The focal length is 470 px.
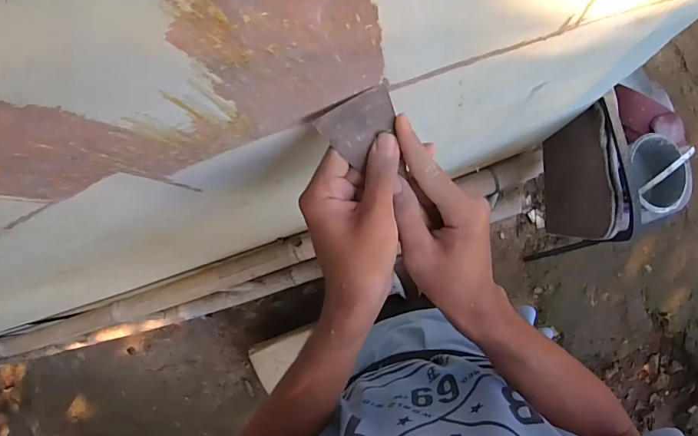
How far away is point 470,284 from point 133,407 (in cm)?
185.4

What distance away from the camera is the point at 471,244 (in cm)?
34.0

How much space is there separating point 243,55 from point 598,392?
39.5 centimetres

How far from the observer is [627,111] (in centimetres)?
110.3

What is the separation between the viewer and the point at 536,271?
1.617 metres

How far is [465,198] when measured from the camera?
33.3 cm

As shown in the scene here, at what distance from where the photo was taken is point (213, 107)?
0.260 meters

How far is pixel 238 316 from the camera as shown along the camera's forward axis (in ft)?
5.491

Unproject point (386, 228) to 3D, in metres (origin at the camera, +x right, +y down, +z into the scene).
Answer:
(0.026, 0.008, 0.332)

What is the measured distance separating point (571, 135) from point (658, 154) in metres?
0.337

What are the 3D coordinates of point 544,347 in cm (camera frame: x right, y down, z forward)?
(16.8, 10.9, 36.7)

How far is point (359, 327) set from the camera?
35.2 cm

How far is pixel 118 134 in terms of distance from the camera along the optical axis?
0.242 m

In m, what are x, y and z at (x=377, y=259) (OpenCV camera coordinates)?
(0.021, 0.029, 0.332)

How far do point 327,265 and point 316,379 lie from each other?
99 millimetres

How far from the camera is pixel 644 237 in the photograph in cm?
156.1
